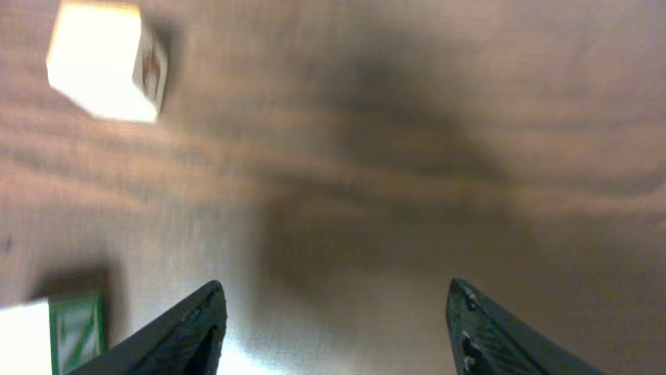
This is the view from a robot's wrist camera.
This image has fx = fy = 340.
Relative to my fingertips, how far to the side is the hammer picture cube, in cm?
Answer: left 8.4
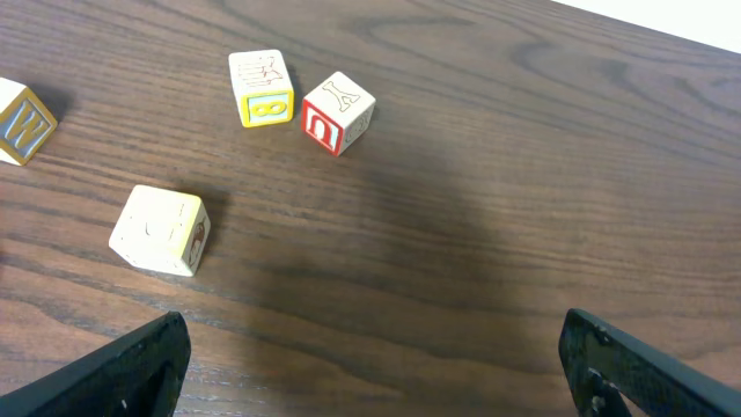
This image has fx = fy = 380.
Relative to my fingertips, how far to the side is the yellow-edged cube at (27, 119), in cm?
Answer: left 16.5
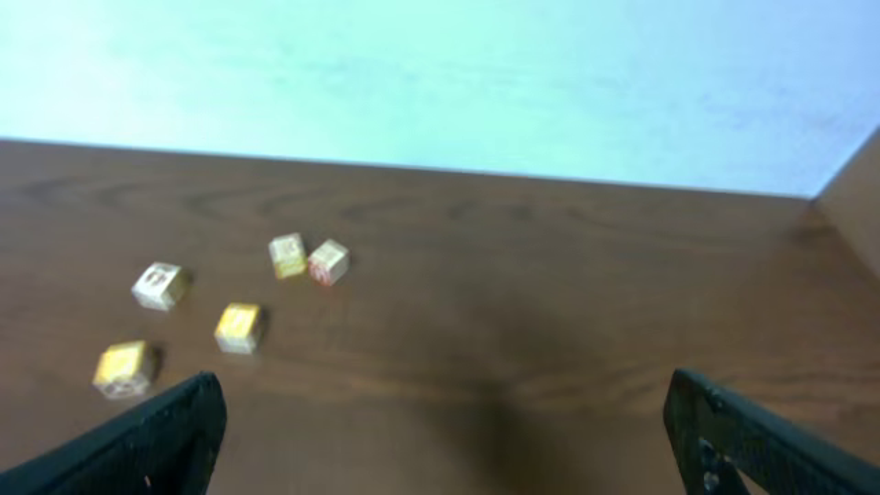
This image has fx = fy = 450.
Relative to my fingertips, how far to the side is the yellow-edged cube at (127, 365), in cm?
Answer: left 26.6
